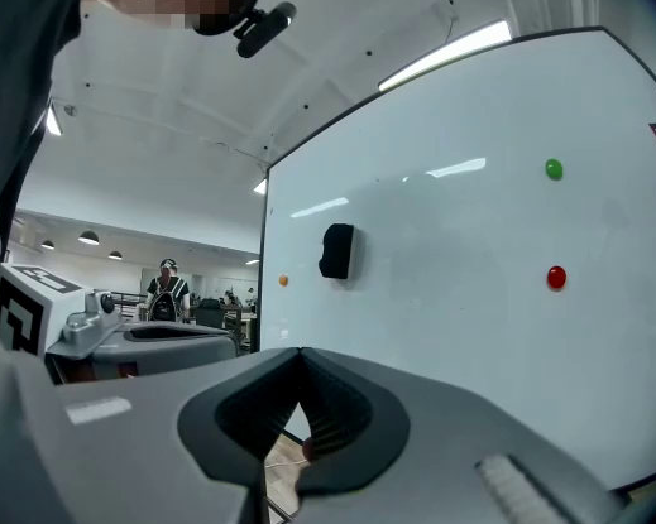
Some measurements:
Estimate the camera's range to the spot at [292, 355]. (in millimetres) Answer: Around 96 mm.
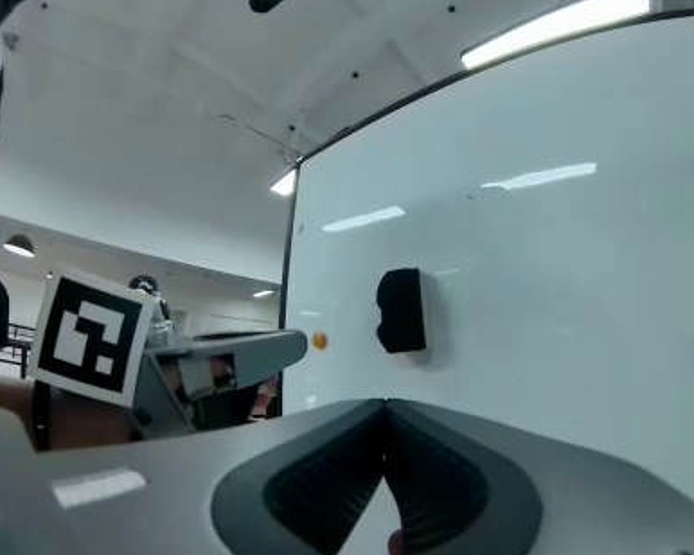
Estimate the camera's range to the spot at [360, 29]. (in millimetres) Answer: Around 1804 mm.
